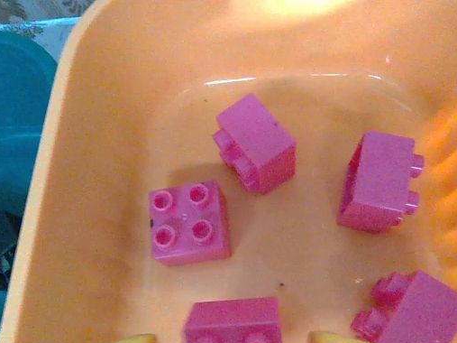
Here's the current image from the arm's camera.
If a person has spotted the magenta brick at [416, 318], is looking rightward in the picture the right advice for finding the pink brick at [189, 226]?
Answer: No
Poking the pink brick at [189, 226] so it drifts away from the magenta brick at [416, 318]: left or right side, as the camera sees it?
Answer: Right
